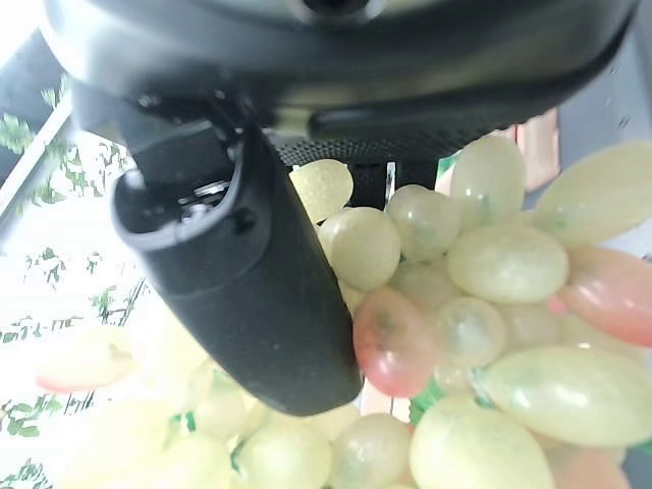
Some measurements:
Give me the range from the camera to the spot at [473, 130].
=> about 6.2 cm
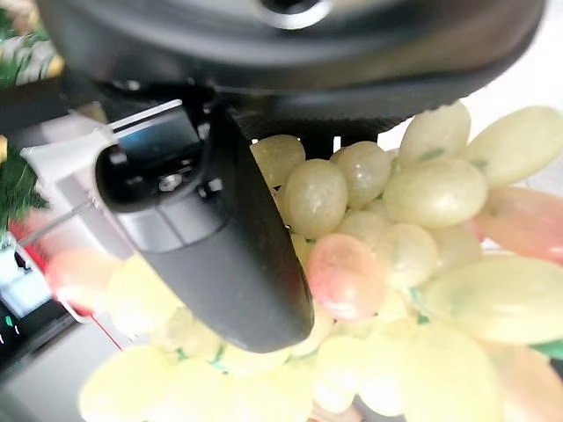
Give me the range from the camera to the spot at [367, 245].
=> about 8.2 cm
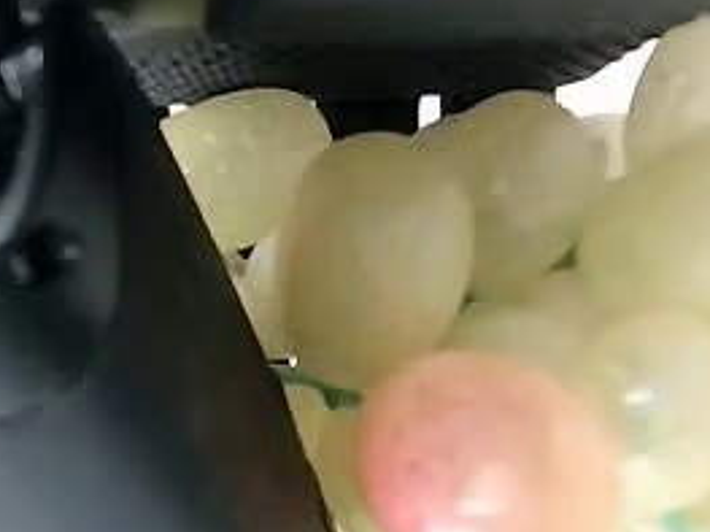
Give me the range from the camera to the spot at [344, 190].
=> about 10.1 cm
